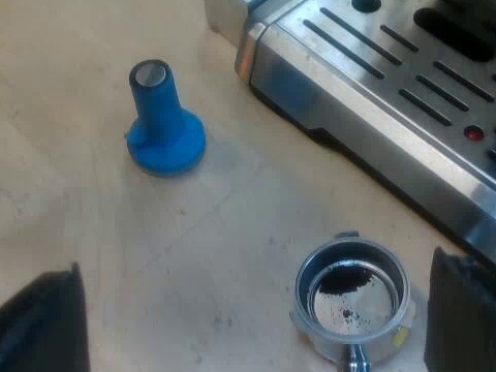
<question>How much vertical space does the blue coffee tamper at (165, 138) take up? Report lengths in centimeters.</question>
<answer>7.1</answer>
